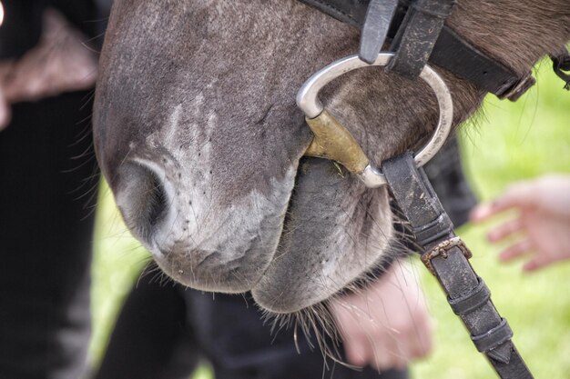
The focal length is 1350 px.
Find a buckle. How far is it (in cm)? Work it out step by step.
Position in the image: (443, 252)
Endpoints: (422, 261), (464, 244)
Span in pixels = √((464 − 422)² + (261 − 244)²) = 45 px
Physical span ≈ 2.3 cm
Distance from the camera = focal length × physical span ÷ span in pixels = 1350 × 2.3 ÷ 45 = 69.0 cm
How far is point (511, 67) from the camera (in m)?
0.679
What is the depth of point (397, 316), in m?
0.819
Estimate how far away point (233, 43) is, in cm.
65.5
